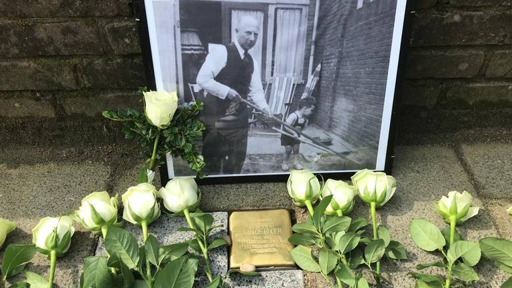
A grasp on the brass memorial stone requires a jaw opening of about 8.8 cm.
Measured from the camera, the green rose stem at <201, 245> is 97.3 cm away.
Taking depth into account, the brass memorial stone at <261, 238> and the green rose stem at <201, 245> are 10.0 cm apart.
